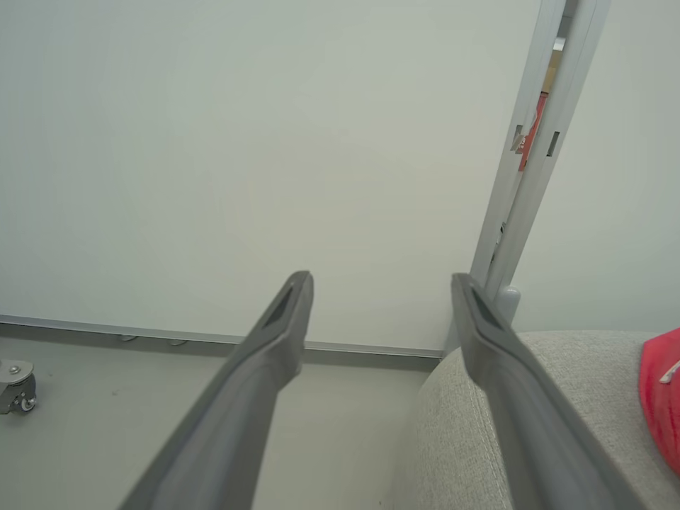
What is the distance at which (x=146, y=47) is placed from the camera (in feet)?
1.517

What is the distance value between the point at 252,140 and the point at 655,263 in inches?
25.25

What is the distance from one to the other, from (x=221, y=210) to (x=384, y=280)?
0.274 metres

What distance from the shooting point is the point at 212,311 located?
2.095 feet

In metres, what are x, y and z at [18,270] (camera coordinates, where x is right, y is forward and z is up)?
(-0.539, 0.622, -0.026)

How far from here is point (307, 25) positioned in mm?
439

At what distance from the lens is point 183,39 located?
456 mm

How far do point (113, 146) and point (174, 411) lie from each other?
1.411 feet

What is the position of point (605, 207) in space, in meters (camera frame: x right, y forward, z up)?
(0.390, 0.488, 0.072)

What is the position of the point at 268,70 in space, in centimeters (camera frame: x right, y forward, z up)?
(-8.8, 46.5, 22.9)

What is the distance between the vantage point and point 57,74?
1.581 ft

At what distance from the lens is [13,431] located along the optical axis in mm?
570

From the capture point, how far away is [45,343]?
29.52 inches

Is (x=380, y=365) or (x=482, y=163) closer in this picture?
(x=482, y=163)

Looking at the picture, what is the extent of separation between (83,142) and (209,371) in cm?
43.5

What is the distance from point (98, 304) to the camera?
2.124ft

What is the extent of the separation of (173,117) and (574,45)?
0.520 metres

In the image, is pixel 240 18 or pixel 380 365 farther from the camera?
pixel 380 365

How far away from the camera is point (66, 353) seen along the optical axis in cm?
72.9

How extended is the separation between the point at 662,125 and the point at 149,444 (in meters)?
0.883
